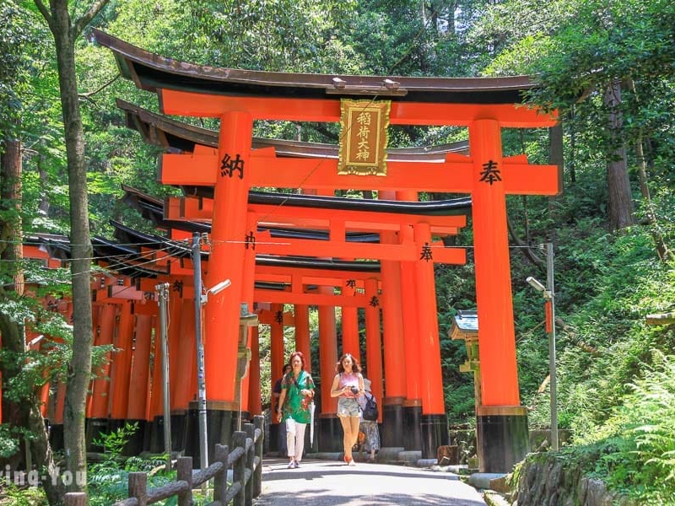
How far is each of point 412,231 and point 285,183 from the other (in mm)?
5495

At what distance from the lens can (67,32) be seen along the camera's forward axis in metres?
9.19

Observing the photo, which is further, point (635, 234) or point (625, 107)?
point (635, 234)

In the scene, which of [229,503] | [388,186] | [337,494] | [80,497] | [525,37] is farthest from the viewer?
[525,37]

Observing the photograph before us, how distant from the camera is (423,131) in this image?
28.2 meters

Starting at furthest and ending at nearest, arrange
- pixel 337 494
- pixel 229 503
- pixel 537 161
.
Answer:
pixel 537 161 > pixel 337 494 > pixel 229 503

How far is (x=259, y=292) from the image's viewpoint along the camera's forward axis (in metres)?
21.0

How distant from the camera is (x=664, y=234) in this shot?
13.1m

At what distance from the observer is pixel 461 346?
75.5 ft

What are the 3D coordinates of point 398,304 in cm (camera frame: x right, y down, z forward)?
(129, 108, 1766)

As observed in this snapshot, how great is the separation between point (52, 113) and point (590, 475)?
1299cm

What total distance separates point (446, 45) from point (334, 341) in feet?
41.6

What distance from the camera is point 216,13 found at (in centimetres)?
1154

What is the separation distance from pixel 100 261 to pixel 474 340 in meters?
10.7

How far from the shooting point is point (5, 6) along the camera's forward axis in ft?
36.8

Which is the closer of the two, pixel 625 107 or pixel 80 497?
pixel 80 497

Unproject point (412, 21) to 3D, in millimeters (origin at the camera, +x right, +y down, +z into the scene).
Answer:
(2714, -8420, 30395)

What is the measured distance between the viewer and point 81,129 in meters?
9.29

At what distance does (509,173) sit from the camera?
498 inches

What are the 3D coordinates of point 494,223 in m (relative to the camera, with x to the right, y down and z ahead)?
(2.22, -0.42, 11.83)

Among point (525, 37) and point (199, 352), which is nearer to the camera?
point (199, 352)

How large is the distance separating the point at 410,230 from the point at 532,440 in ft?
23.1

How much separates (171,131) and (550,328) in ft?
24.6
